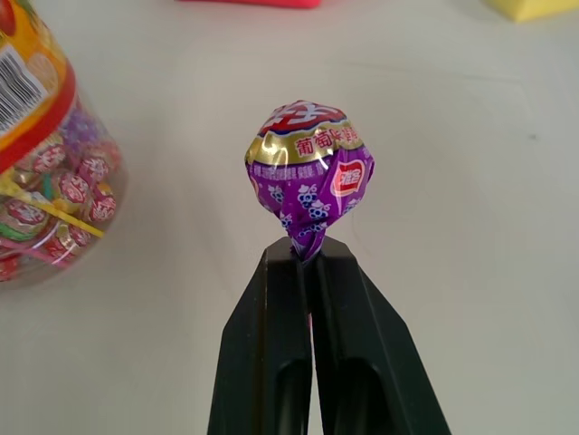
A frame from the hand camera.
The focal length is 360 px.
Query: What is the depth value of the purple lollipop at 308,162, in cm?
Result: It's 7.6 cm away.
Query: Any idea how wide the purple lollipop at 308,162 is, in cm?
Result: Just about 2.7 cm.
